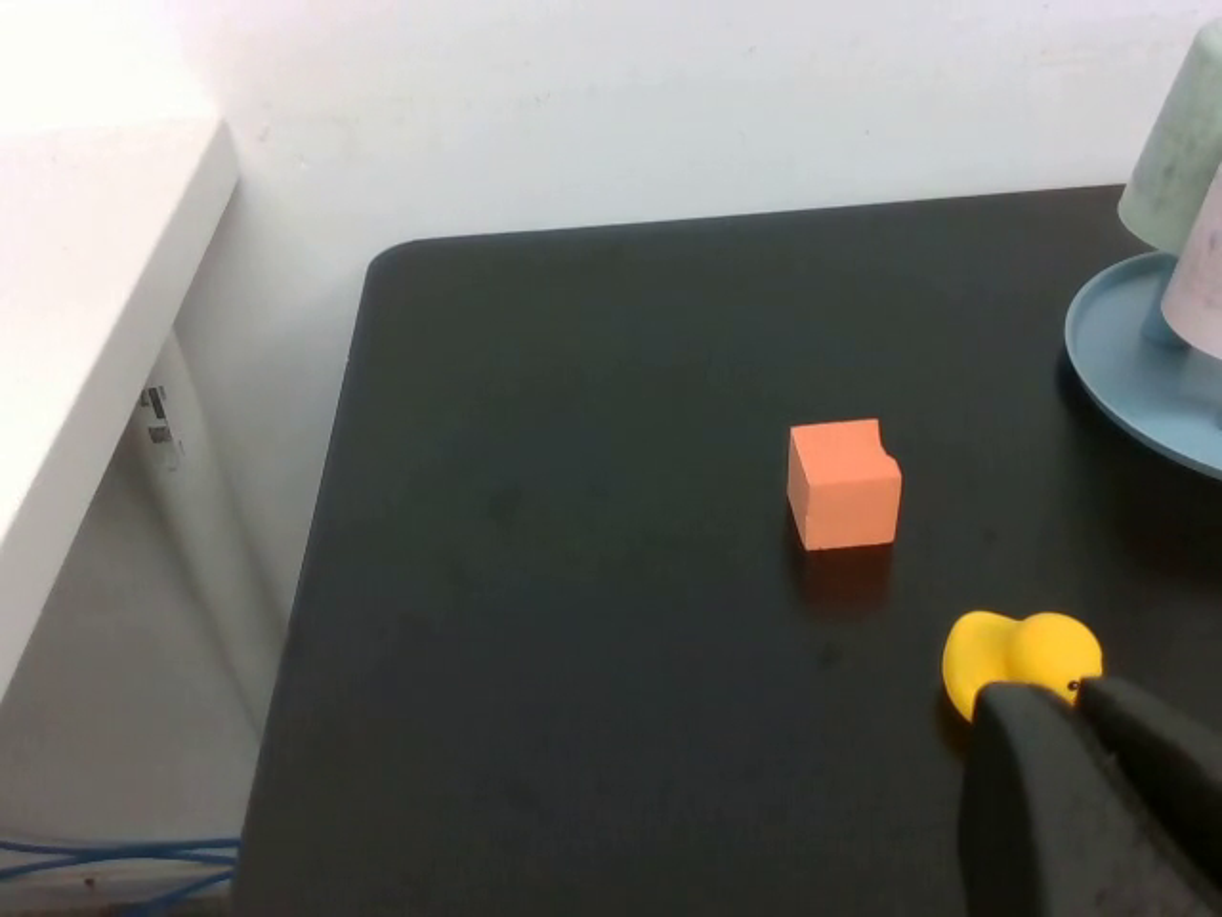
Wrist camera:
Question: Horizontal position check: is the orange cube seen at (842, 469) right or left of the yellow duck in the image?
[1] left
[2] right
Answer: 1

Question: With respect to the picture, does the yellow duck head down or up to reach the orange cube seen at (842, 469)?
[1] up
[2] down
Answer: 1

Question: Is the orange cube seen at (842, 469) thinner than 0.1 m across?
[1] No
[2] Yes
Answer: 2

